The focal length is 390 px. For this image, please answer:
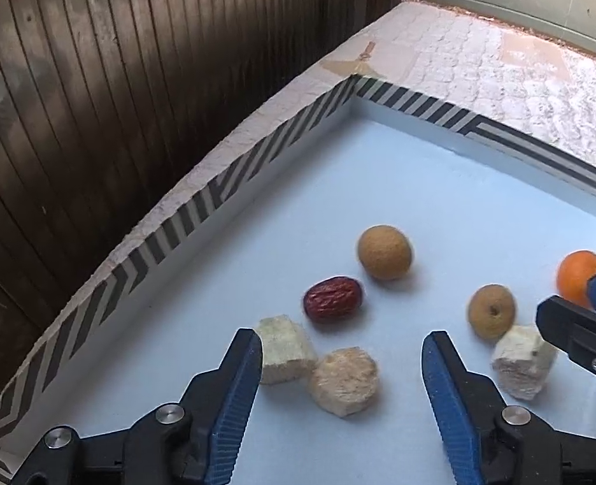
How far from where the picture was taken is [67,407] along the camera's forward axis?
15.4 centimetres

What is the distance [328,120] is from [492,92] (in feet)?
0.621

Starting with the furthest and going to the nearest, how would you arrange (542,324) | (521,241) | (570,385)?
(521,241) → (570,385) → (542,324)

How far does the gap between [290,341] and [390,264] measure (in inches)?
2.55

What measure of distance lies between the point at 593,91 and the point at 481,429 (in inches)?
19.09

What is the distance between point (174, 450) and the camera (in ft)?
0.237

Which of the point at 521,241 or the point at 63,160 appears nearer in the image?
the point at 521,241

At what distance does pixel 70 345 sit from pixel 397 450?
148 mm

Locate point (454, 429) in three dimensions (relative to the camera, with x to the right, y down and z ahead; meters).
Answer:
(0.036, 0.044, 0.080)

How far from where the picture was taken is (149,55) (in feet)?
1.045

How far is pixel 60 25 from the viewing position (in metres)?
0.220

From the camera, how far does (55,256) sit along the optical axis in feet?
0.959

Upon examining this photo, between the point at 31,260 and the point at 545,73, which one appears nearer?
the point at 31,260

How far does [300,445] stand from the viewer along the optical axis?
0.479ft

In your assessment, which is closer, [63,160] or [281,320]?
[281,320]

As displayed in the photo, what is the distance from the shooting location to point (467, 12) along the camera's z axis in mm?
514

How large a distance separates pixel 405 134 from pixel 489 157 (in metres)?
0.065

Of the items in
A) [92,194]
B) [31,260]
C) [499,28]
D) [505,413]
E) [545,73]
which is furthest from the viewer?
[499,28]

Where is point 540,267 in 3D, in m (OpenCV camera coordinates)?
(0.139, 0.014, 0.194)

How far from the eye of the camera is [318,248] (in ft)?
0.691

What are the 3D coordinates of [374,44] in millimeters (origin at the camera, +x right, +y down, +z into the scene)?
(84, -228, 406)

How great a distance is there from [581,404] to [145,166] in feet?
1.314

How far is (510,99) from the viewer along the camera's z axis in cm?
32.5
